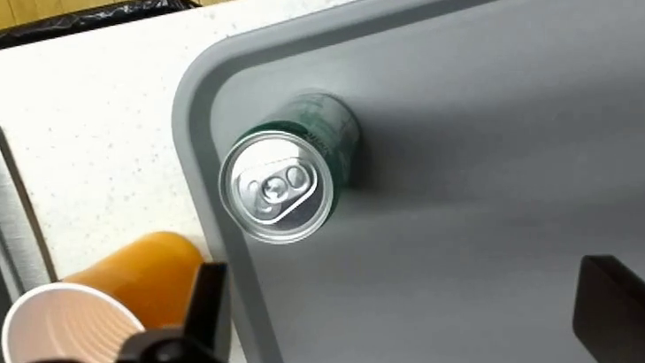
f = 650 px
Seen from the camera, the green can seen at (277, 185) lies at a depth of 295 mm.
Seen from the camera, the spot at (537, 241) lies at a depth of 390 mm.
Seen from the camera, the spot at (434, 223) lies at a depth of 398 mm.
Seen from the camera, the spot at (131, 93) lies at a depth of 408 mm.
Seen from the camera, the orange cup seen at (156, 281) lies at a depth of 366 mm.
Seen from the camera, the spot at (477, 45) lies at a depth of 363 mm.
